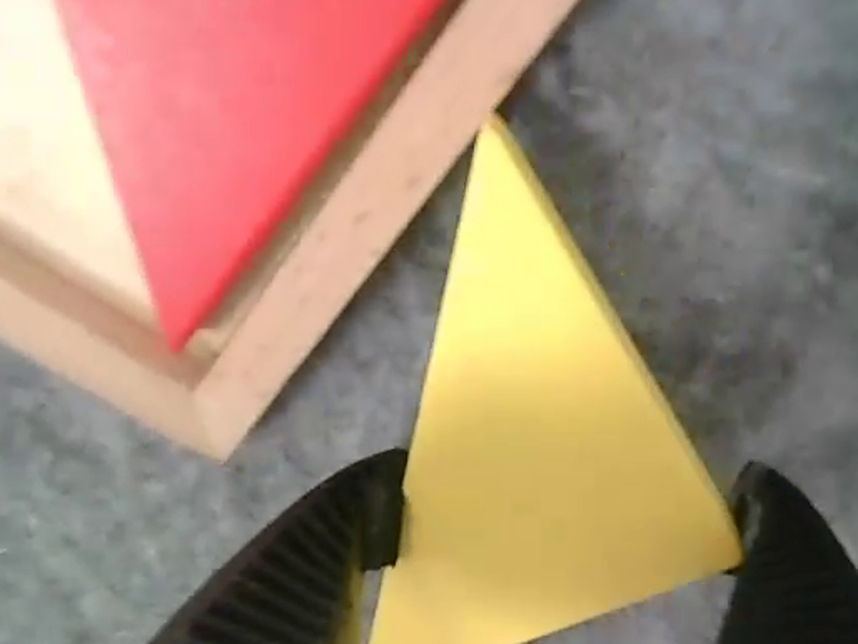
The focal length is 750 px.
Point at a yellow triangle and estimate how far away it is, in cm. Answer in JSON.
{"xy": [566, 504], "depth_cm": 11.1}
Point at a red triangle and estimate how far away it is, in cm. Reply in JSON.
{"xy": [226, 67], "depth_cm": 9.2}
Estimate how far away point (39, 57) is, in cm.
9.7
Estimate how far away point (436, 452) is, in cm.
11.3
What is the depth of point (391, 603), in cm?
12.7
